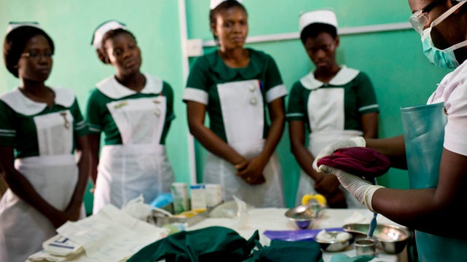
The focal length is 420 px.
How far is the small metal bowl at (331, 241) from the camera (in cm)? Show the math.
Endpoints: (315, 240), (350, 242)
True size ≈ 12.2 cm
Size in the image = √((350 − 315)² + (242 − 240)²) = 35 px
Distance from the camera = focal length × true size ÷ size in the image = 420 × 12.2 ÷ 35 = 146.4 cm
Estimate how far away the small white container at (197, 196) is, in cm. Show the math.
Endpoints: (197, 183), (199, 209)
True size ≈ 13.0 cm
Size in the image = √((199 − 197)² + (209 − 183)²) = 26 px
Distance from the camera = focal length × true size ÷ size in the image = 420 × 13.0 ÷ 26 = 210.0 cm
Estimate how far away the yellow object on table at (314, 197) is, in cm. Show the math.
Endpoints: (301, 198), (326, 200)
True size ≈ 11.8 cm
Size in the image = √((326 − 301)² + (200 − 198)²) = 25 px
Distance from the camera = focal length × true size ÷ size in the image = 420 × 11.8 ÷ 25 = 198.2 cm
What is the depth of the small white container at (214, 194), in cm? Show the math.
Endpoints: (213, 183), (213, 207)
True size ≈ 11.8 cm
Size in the image = 207 − 183 = 24 px
Distance from the camera = focal length × true size ÷ size in the image = 420 × 11.8 ÷ 24 = 206.5 cm
